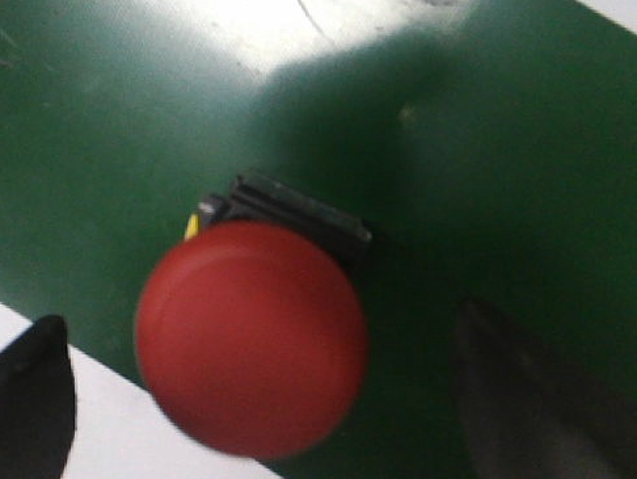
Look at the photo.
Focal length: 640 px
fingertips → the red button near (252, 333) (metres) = 0.018
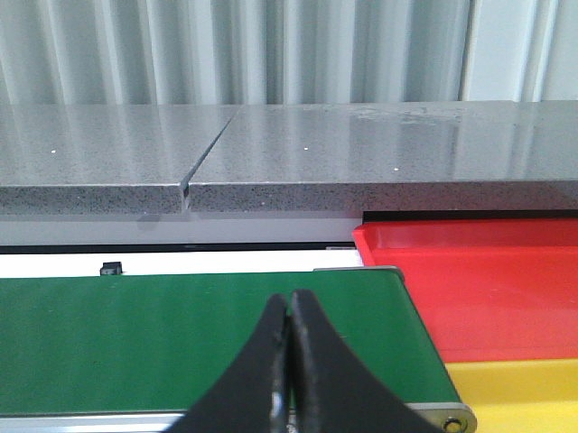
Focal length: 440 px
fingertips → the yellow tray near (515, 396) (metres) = 0.285
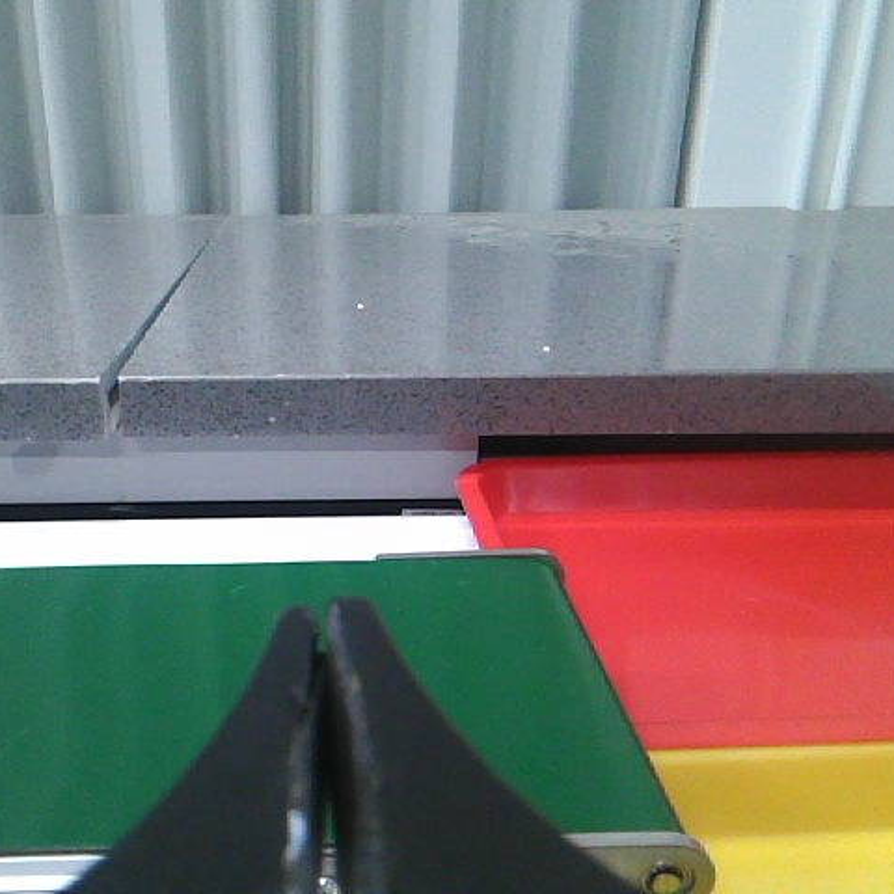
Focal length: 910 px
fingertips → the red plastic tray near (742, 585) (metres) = 0.425
